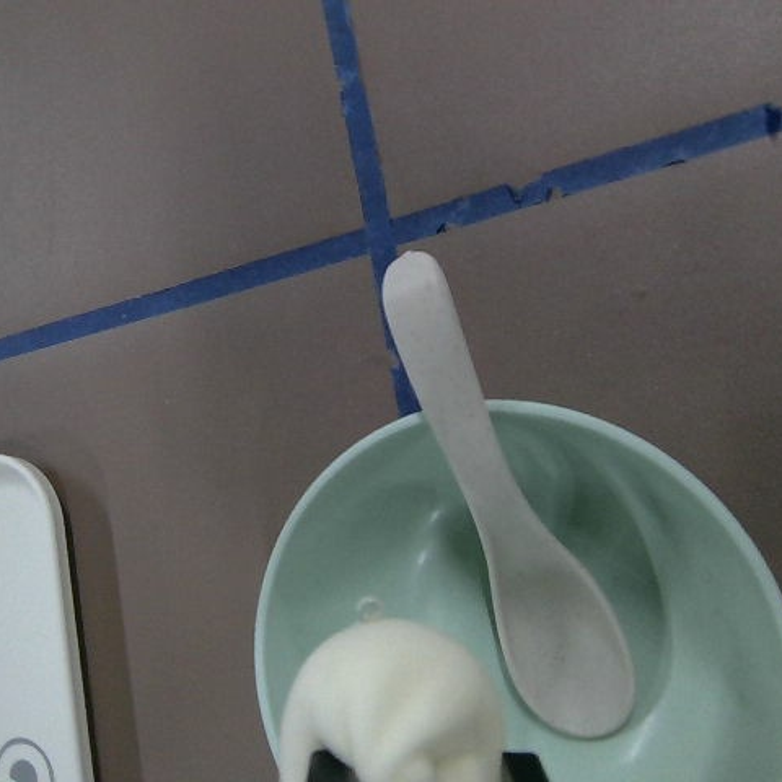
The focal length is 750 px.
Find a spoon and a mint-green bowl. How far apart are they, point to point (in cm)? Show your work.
Spoon: at (571, 667), depth: about 22.2 cm
Mint-green bowl: at (382, 533), depth: about 23.4 cm
Gap in the image plane: about 6.7 cm
Depth gap = 23.4 - 22.2 = 1.2 cm
Straight-line distance = sqrt(gap in the image plane^2 + depth gap^2) = sqrt(6.7^2 + 1.2^2) = 6.8 cm
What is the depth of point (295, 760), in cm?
15.2
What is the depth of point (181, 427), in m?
0.29
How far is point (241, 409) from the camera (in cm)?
28.2
